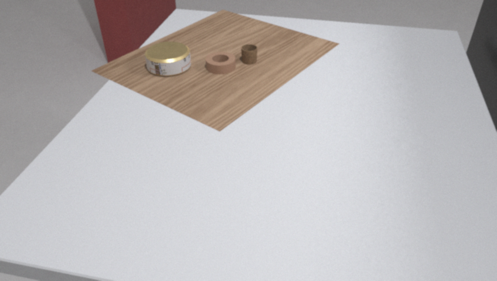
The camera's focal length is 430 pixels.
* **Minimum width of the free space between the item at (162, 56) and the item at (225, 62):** 1.2 inches
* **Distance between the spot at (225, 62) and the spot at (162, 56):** 4.7 inches
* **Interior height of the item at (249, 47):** 1.0 inches
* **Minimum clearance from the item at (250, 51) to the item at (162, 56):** 3.9 inches
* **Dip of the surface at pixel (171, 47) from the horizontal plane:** 0°
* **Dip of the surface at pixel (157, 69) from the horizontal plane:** 90°
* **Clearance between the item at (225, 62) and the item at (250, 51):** 0.6 inches
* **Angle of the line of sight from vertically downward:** 52°
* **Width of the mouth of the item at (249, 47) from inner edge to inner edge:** 1.1 inches
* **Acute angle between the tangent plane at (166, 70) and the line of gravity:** 0°
